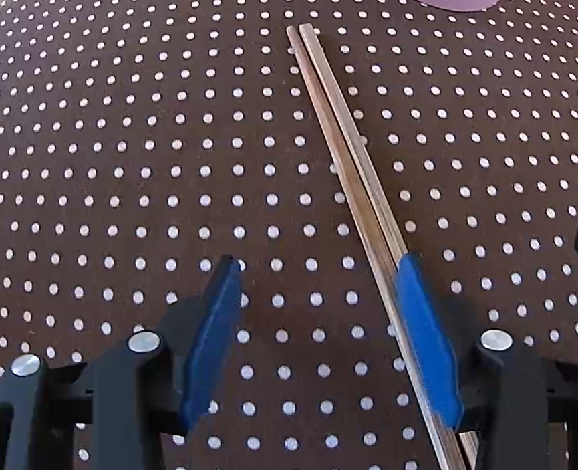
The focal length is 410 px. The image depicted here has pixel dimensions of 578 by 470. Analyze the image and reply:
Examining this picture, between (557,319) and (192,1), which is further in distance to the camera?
(192,1)

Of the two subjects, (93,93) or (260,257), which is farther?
(93,93)

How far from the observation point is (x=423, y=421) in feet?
0.372

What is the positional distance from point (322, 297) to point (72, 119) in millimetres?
124

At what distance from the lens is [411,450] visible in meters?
0.110

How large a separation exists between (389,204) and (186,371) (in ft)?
0.293

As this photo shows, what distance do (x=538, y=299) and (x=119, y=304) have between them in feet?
0.460

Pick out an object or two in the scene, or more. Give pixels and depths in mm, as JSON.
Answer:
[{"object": "brown polka-dot table", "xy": [116, 149], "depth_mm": 148}]

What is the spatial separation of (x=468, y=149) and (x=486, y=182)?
0.050 feet

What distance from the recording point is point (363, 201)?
0.137 metres

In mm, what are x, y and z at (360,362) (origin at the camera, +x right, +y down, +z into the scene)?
(21, 40, 122)

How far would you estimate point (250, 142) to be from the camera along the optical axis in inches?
5.81

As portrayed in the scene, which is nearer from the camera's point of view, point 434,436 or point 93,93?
point 434,436

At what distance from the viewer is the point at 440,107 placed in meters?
0.151

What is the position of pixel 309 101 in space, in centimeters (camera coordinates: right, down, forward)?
(0.7, -5.1, 15.2)

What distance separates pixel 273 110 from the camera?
0.498 feet

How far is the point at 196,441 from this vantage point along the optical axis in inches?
4.46

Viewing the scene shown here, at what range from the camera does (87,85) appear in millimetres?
159
